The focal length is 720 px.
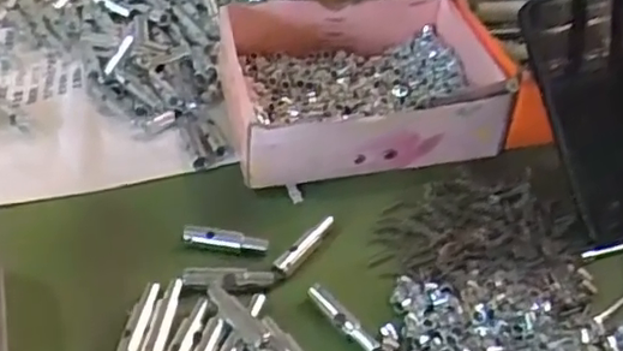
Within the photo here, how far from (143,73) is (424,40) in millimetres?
210

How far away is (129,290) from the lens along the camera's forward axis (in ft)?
1.333

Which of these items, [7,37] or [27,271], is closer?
[27,271]

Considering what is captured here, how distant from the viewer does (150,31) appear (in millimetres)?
573

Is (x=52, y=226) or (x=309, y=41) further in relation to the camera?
(x=309, y=41)

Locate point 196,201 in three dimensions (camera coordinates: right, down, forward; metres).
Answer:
(-0.073, 0.016, 0.453)

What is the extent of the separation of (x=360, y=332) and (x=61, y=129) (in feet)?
0.861

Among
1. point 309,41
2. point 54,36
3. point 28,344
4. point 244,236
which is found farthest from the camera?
point 54,36

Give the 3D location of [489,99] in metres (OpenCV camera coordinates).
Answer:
(0.107, -0.046, 0.431)

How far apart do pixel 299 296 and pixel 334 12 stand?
21.6cm

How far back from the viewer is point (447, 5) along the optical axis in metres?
0.522

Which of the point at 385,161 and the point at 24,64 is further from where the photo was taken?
the point at 24,64

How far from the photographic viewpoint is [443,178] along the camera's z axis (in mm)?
460

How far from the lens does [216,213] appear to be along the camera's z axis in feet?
1.465

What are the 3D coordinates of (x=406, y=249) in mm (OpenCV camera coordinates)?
(56, 43, 422)

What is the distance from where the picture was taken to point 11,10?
0.608 meters

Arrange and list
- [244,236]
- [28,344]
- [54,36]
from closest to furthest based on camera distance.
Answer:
[28,344]
[244,236]
[54,36]

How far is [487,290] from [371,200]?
0.093m

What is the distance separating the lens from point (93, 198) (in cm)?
45.8

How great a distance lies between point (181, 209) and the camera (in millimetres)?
447

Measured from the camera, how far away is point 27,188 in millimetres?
467

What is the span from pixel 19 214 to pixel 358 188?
214mm

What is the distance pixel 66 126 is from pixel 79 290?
5.66 inches
